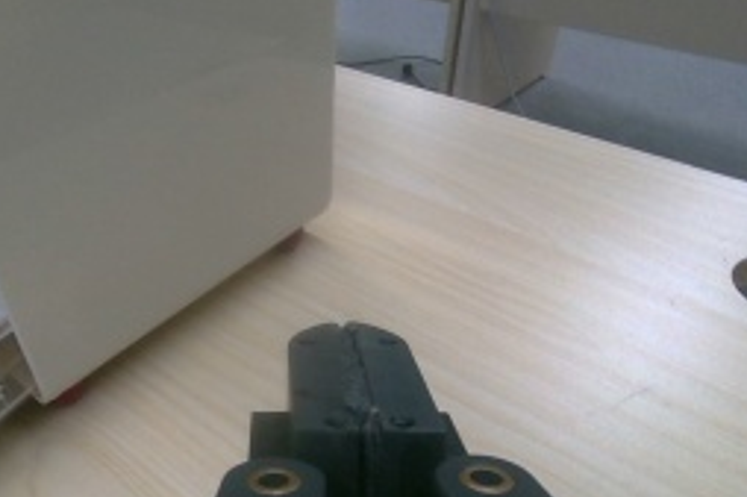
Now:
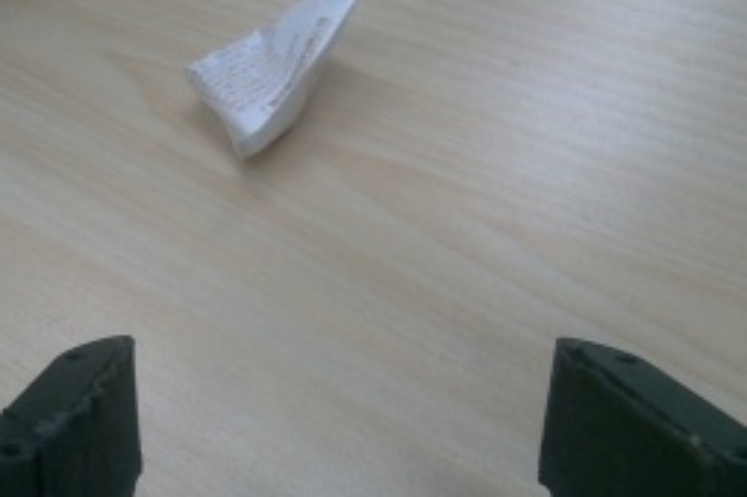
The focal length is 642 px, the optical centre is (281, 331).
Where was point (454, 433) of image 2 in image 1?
out of view
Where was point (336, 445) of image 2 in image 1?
out of view
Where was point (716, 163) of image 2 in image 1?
out of view
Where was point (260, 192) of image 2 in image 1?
out of view
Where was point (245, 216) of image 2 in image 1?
out of view
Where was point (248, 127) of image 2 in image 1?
out of view
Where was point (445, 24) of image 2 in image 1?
out of view
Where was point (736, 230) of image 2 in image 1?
out of view
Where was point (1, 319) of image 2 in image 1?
out of view
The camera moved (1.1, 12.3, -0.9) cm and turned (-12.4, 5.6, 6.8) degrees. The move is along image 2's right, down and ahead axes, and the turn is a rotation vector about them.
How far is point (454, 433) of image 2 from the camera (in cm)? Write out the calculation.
In image 1: out of view, so can't triangulate
Depth ≈ 13.3 cm
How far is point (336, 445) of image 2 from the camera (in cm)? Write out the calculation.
In image 1: out of view, so can't triangulate
Depth ≈ 13.2 cm
